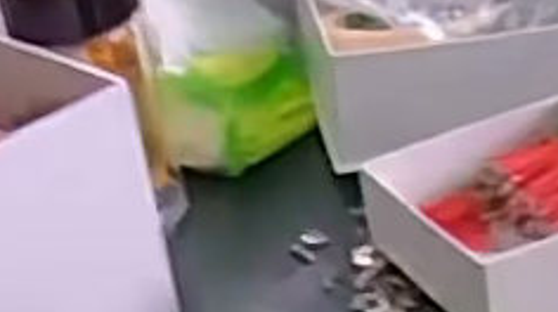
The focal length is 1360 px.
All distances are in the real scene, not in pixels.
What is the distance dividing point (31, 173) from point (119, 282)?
0.070 m

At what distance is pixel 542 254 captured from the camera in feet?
1.715

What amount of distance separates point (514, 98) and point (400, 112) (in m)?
0.058

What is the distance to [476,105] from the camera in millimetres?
677

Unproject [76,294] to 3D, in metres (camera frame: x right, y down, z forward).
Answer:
(-0.082, 0.056, 0.569)

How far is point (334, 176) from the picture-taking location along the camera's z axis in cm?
68.9

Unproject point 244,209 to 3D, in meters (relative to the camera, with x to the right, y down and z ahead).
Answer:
(-0.017, 0.027, 0.701)

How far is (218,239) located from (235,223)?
0.018m

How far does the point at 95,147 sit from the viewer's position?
0.551m

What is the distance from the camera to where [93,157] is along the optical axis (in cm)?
55.2

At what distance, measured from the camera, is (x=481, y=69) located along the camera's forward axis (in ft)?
2.197

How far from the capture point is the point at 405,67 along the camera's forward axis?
0.666 m

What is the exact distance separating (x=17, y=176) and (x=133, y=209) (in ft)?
0.194

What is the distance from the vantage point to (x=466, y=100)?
676 mm

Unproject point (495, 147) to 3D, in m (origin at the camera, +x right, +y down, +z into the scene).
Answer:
(0.100, -0.004, 0.621)

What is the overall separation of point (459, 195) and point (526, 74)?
0.313ft

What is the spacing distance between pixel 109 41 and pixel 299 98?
0.144 m

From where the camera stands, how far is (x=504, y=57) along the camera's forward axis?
0.668m
